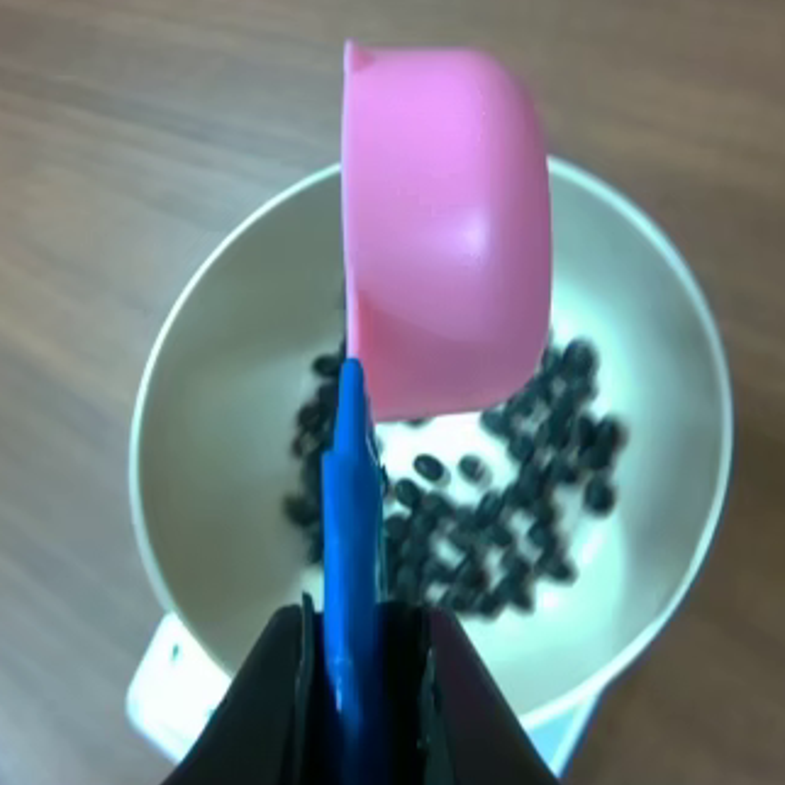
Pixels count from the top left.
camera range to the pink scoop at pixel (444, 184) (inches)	4.9
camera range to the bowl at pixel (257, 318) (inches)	10.7
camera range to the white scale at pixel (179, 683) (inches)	11.8
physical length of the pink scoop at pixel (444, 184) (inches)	2.5
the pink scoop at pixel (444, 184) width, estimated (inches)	1.3
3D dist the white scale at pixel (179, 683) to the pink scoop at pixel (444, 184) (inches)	9.7
